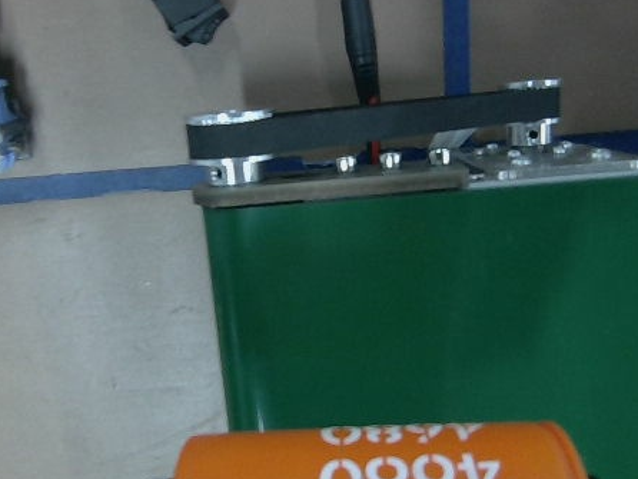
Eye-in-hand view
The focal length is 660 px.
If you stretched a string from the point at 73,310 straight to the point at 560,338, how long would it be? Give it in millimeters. 190 mm
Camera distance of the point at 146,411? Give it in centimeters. 28.8 cm
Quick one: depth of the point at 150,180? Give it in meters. 0.264 m
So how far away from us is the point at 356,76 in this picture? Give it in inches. 9.9 in
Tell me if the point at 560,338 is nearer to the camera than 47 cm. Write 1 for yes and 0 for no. 1
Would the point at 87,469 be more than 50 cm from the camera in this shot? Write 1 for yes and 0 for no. 0
